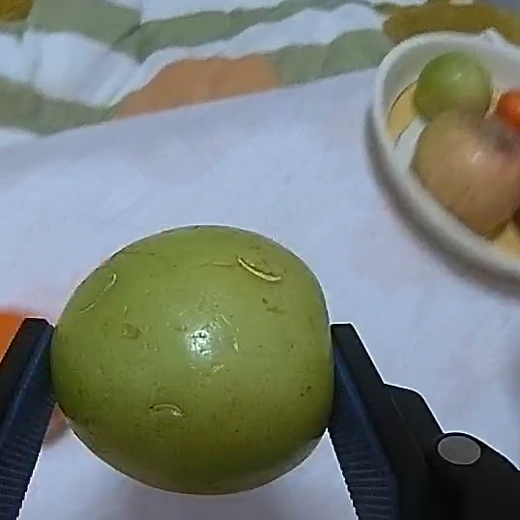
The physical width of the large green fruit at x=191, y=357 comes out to 5.0 cm.
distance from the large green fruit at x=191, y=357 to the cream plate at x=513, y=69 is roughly 41.6 cm
